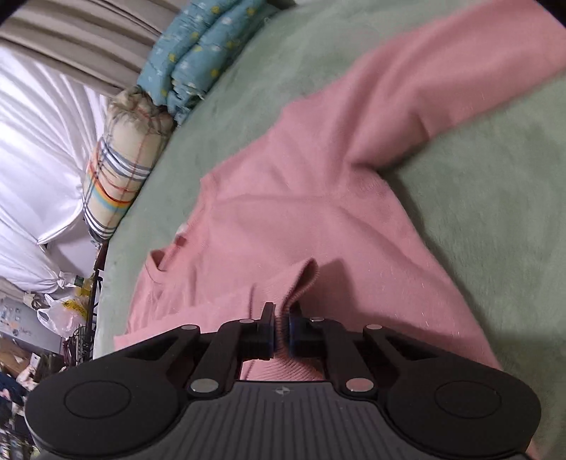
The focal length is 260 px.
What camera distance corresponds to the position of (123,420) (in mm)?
40

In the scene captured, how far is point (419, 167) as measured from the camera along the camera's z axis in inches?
5.68

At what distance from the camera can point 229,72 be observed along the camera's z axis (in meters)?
0.724

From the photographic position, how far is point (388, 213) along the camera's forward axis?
14.3cm

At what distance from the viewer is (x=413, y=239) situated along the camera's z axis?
0.417 ft

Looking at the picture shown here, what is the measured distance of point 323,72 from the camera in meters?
0.288

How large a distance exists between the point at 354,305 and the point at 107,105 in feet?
5.202

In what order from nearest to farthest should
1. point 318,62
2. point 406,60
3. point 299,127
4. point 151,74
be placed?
point 406,60
point 299,127
point 318,62
point 151,74

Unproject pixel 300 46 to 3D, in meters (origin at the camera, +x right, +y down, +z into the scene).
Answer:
(0.030, -0.373, 0.389)

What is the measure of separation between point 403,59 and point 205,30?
94.8 cm

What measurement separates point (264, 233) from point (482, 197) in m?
0.165

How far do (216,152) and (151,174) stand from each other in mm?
610

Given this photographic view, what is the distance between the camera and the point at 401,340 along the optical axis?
0.080 metres

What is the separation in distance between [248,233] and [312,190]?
0.073 metres

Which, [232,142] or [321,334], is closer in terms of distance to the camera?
[321,334]

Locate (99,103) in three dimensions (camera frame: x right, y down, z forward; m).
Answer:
(-1.028, -0.795, 1.037)

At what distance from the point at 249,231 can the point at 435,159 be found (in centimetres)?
16.4

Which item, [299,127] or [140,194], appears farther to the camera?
[140,194]

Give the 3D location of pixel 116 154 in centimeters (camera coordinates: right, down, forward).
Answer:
(-69.6, -38.2, 88.6)

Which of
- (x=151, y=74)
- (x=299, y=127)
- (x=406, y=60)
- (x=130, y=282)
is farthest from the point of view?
(x=151, y=74)

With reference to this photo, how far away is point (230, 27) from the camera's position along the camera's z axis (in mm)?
704

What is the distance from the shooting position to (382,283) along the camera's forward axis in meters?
0.125

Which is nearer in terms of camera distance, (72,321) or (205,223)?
(205,223)
